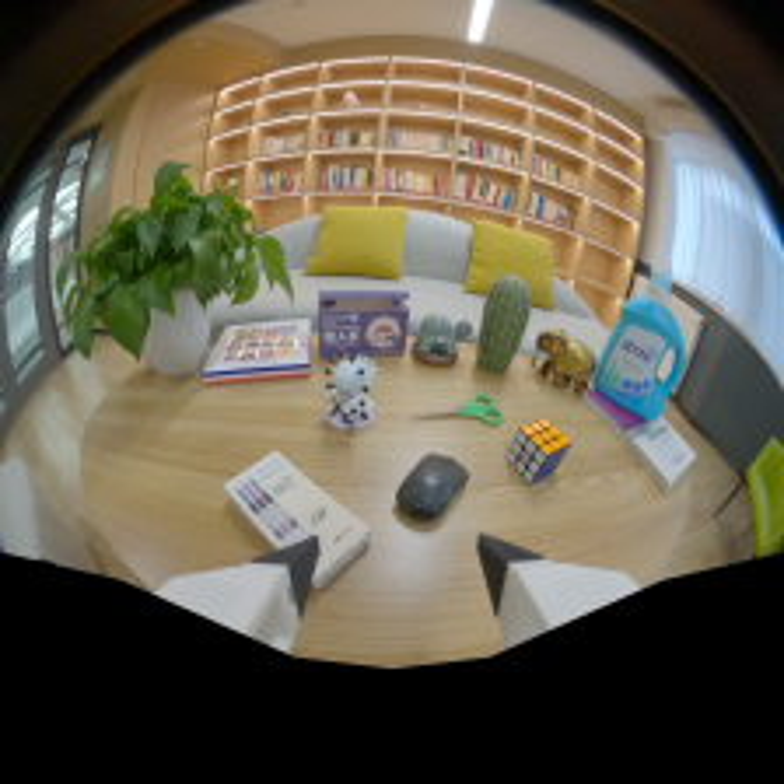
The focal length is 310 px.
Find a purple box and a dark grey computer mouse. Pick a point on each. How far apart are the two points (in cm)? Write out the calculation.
Purple box: pixel (362, 327), depth: about 52.6 cm
Dark grey computer mouse: pixel (432, 488), depth: about 29.3 cm
Difference in the image plane: about 23.0 cm
Depth difference = 52.6 - 29.3 = 23.3 cm
Distance = sqrt(difference in the image plane^2 + depth difference^2) = sqrt(23.0^2 + 23.3^2) = 32.7 cm
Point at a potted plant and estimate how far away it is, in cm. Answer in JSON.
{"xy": [166, 271], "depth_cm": 30.0}
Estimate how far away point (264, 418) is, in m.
0.401
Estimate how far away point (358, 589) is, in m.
0.228
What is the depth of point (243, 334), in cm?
55.1
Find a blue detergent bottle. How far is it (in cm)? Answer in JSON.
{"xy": [638, 355], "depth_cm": 40.6}
